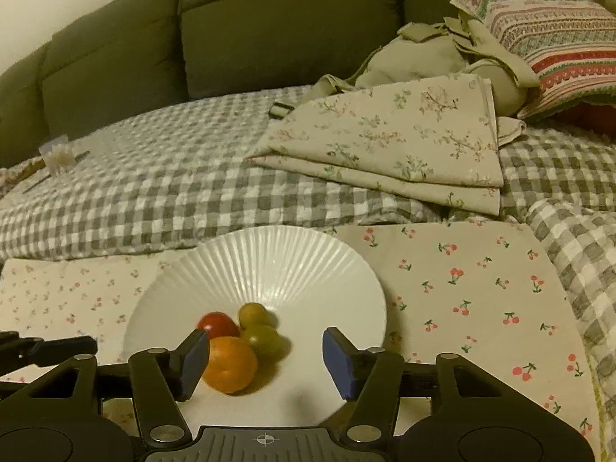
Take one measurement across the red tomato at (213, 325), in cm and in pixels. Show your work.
Real size ≈ 3.0 cm
Opposite edges: (197, 327), (234, 323)
Size in the image = √((234 − 197)² + (327 − 323)²) = 37 px
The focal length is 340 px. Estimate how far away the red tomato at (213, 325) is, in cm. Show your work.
Depth = focal length × real size ÷ size in the image = 340 × 3.0 ÷ 37 = 27.6 cm
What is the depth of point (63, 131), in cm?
93.8
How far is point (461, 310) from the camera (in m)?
0.24
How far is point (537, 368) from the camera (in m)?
0.17
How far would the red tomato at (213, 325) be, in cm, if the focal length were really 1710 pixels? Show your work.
Depth = focal length × real size ÷ size in the image = 1710 × 3.0 ÷ 37 = 138.6 cm
